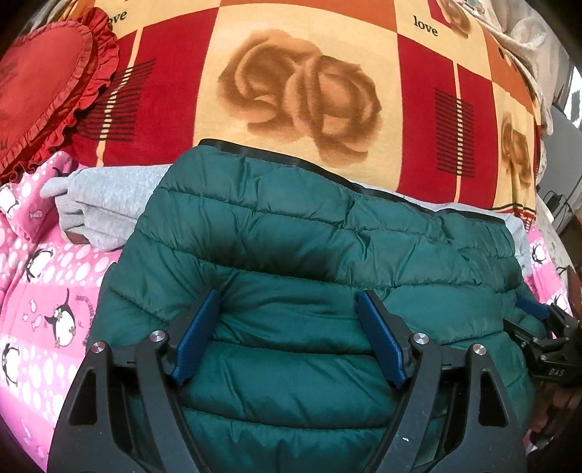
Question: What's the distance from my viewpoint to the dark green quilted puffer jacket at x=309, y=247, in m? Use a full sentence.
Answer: From the viewpoint of this photo, the dark green quilted puffer jacket at x=309, y=247 is 0.131 m away.

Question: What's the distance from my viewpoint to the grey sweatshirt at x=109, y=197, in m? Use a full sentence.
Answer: From the viewpoint of this photo, the grey sweatshirt at x=109, y=197 is 0.155 m away.

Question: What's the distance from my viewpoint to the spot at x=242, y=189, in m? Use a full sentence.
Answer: From the viewpoint of this photo, the spot at x=242, y=189 is 0.142 m away.

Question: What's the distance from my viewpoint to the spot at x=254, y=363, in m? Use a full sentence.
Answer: From the viewpoint of this photo, the spot at x=254, y=363 is 0.088 m away.

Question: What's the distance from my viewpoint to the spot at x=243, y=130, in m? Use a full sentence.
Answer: From the viewpoint of this photo, the spot at x=243, y=130 is 0.233 m away.

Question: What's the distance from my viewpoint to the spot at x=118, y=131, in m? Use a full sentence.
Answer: From the viewpoint of this photo, the spot at x=118, y=131 is 0.202 m away.

